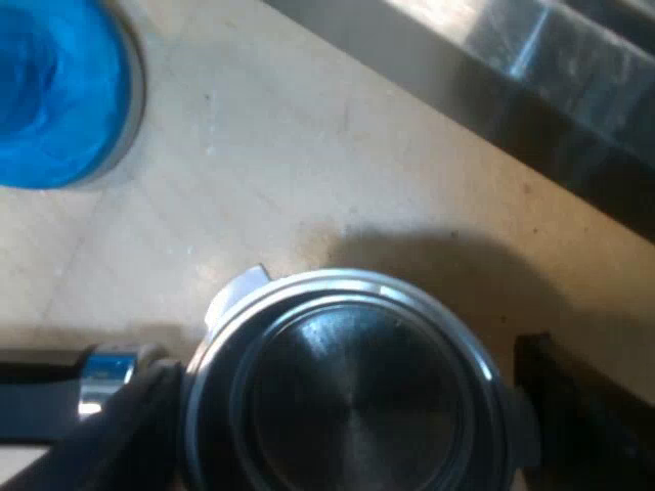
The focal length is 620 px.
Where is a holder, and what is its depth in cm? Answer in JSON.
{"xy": [348, 389], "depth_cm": 11.9}
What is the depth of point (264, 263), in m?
0.150
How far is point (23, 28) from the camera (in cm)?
12.9
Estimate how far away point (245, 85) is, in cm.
14.6
